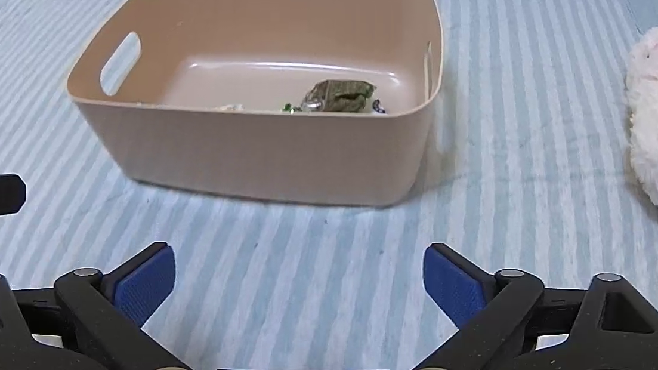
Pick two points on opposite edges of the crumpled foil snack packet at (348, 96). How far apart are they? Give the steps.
Physical size ≈ 6.4 cm
Edges: (305, 96), (373, 96)
Size in the image = 373 - 305 = 68 px
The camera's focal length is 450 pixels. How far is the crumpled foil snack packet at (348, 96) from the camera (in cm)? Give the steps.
Distance from the camera = focal length · physical size / size in the image = 450 · 6.4 / 68 = 42.4 cm
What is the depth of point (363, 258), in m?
0.327
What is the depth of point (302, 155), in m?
0.307
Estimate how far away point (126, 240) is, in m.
0.359
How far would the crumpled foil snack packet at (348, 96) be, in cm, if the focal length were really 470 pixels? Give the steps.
Distance from the camera = focal length · physical size / size in the image = 470 · 6.4 / 68 = 44.2 cm
